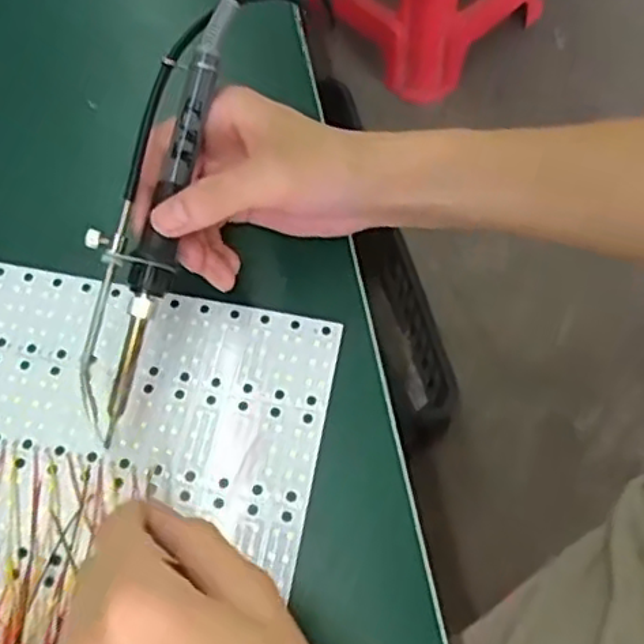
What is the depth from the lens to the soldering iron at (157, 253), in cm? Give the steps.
Edge pixels: (219, 2), (111, 443)
Real size across the line of sight ≈ 20.9 cm
Size in the image = sqrt((219 - 111)^2 + (443 - 2)^2) = 454 px
Focal length ≈ 780 px
Depth = focal length * real size / size in the image = 780 * 20.9 / 454 = 35.9 cm
